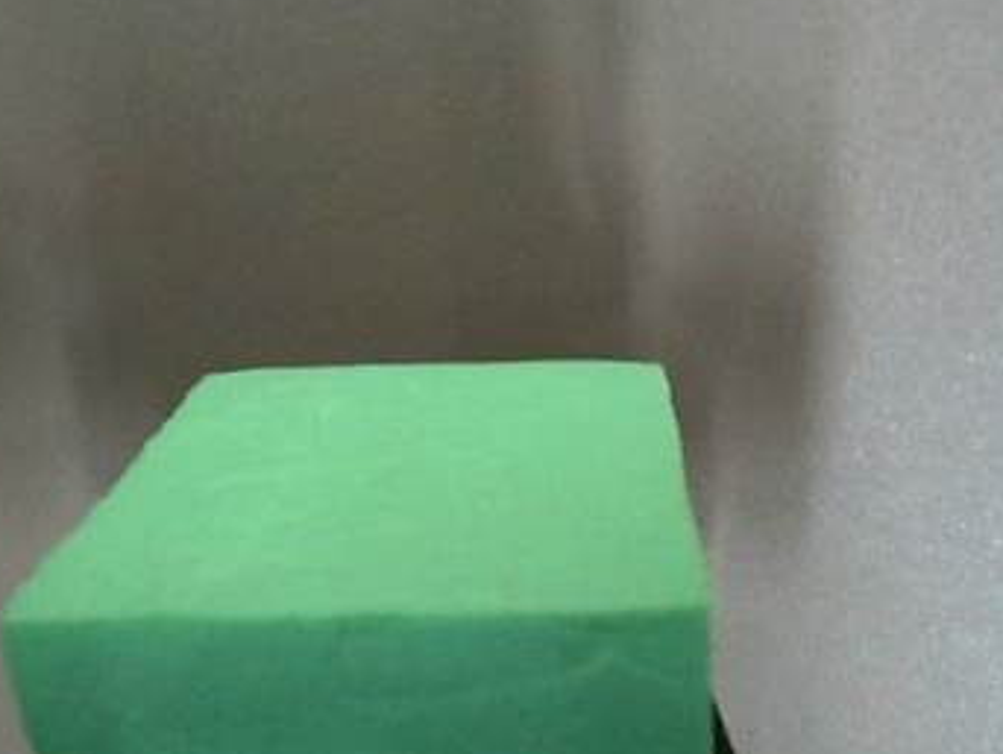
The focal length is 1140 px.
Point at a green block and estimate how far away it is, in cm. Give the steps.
Location: (359, 667)
Endpoints: (23, 709), (709, 694)
Span in pixels = √((709 − 23)² + (709 − 694)²) = 686 px
Physical span ≈ 5.9 cm
Depth = focal length × physical span / span in pixels = 1140 × 5.9 / 686 = 9.8 cm
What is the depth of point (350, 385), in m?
0.142
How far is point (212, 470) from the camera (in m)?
0.120
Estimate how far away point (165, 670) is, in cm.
9.4
